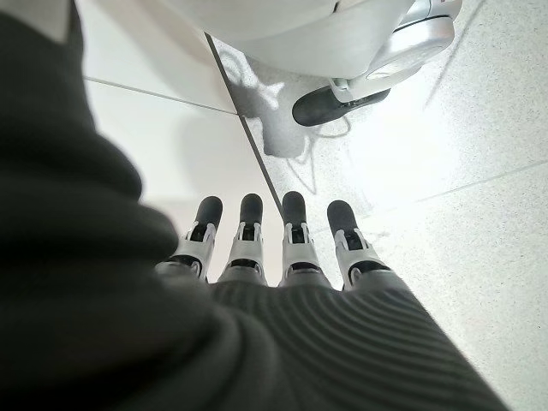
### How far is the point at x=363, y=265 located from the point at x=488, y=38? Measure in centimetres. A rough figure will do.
About 56 cm

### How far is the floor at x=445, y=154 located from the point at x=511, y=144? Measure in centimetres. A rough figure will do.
About 10 cm

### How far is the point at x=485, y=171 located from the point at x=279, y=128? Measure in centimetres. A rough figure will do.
About 39 cm

